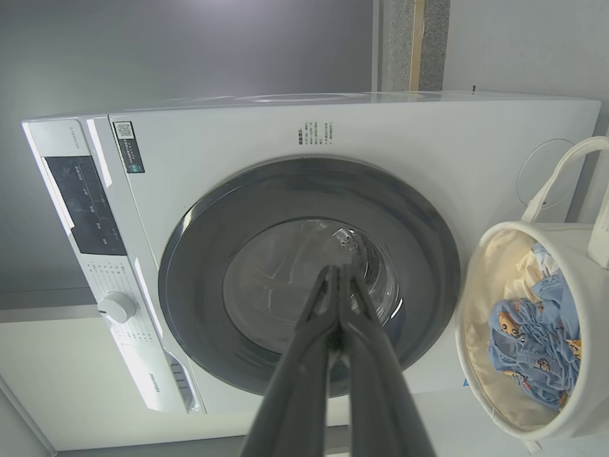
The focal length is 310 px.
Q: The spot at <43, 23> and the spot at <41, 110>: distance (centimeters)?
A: 32.2cm
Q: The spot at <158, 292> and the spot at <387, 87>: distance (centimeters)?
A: 105.3cm
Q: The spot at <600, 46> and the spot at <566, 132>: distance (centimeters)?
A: 15.2cm
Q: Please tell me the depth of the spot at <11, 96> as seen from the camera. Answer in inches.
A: 50.9in
